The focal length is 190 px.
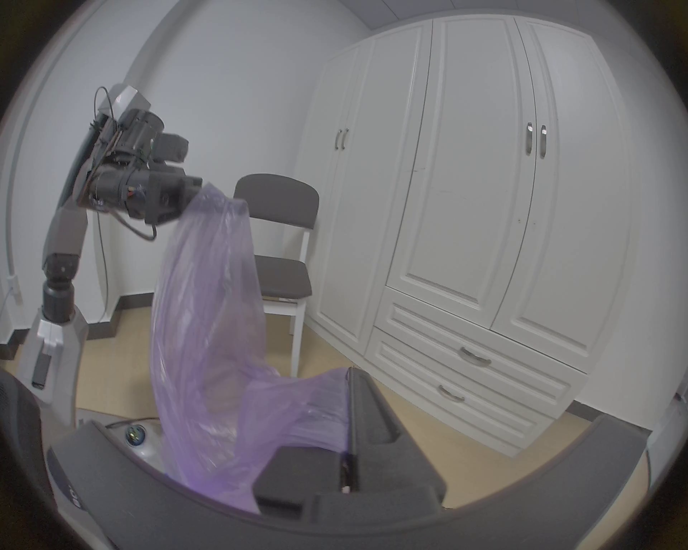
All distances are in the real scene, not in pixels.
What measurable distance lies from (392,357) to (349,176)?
2.660ft

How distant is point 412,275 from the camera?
0.642 m

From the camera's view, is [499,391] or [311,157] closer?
[499,391]

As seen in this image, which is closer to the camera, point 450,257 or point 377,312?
point 450,257

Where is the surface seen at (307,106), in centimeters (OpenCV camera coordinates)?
(-23.6, -108.9, 92.7)

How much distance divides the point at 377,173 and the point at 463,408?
96.8 centimetres

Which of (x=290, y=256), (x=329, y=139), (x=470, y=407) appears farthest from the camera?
(x=290, y=256)

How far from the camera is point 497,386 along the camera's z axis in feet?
1.439

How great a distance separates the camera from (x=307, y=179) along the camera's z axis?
38.53 inches

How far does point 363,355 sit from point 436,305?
1.396 ft

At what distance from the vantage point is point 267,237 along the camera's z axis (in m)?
1.149

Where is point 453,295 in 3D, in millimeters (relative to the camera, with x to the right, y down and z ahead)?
(358, 66, 548)

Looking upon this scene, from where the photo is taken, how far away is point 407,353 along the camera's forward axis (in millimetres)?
671

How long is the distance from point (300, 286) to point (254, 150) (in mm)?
939

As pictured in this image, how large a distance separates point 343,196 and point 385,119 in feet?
1.275

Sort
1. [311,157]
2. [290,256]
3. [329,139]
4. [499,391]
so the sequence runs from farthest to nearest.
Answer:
1. [290,256]
2. [311,157]
3. [329,139]
4. [499,391]

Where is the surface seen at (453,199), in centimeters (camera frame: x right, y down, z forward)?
(35.2, -24.4, 51.5)

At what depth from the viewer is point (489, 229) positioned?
0.455 metres

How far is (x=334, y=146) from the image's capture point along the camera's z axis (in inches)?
32.40

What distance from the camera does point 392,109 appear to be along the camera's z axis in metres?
0.593

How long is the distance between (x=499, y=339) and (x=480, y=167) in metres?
0.530

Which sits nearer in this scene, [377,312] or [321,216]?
[377,312]

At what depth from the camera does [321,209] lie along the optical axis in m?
0.918
